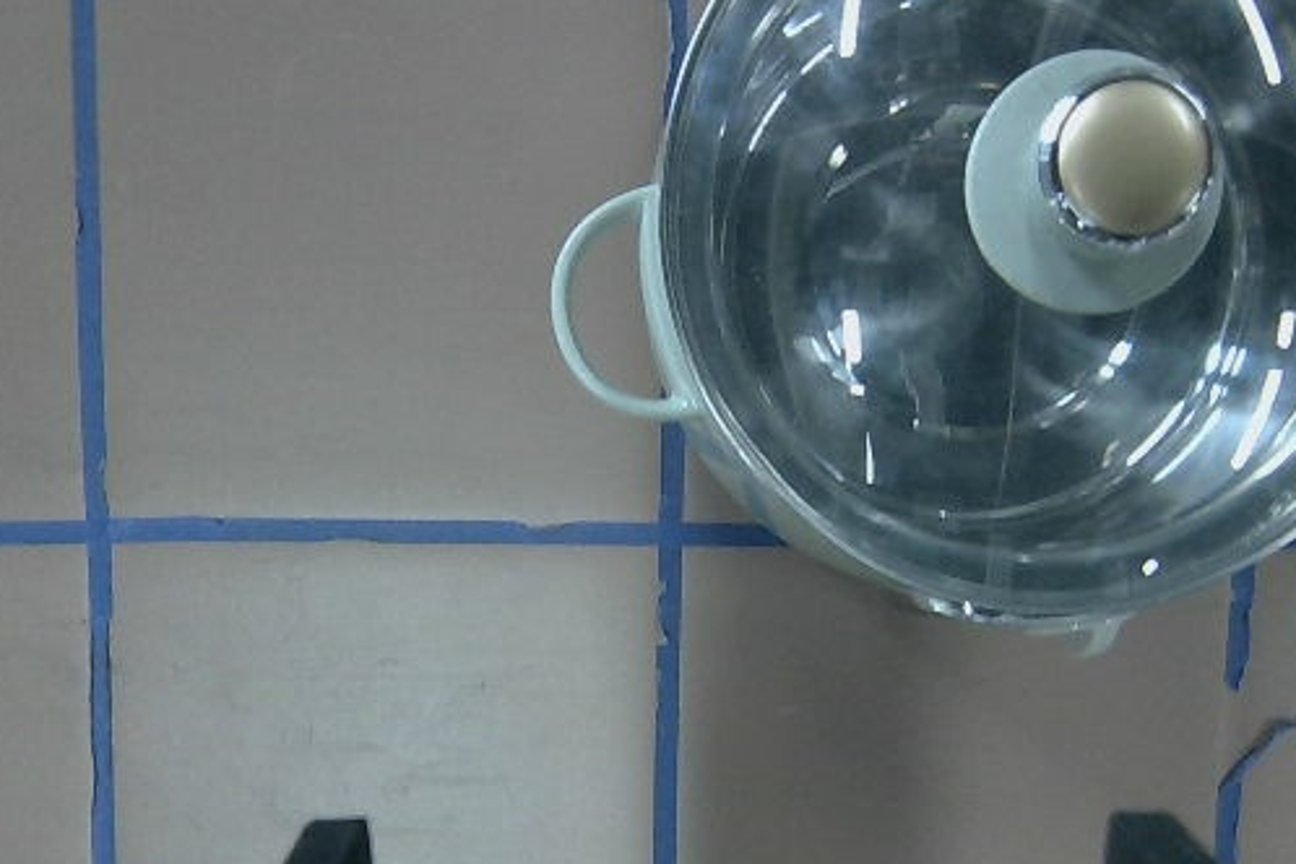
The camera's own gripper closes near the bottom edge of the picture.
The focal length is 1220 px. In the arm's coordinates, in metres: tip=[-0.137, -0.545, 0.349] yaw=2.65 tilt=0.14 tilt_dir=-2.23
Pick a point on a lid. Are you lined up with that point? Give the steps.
Lid: pixel (1057, 230)
Spot straight below the gripper: (677, 592)
Offset right in the picture ≈ 0.095 m
Offset up in the picture ≈ 0.110 m
Picture right, in the arm's axes = (cos(yaw), sin(yaw)) = (cos(2.65), sin(2.65)) = (-0.882, 0.472)
Picture up, in the arm's axes = (-sin(yaw), cos(yaw)) = (-0.472, -0.882)
Move = offset right × picture right + offset up × picture up = 0.095 × (-0.882, 0.472) + 0.110 × (-0.472, -0.882) = (-0.136, -0.052) m
Goal = tip + move = (-0.137, -0.545) + (-0.136, -0.052) = (-0.273, -0.597) m
Length of the move = √((-0.136)² + (-0.052)²) = 0.146 m
Lined up (within 0.02 m)? 0.146 ≥ 0.02, so no
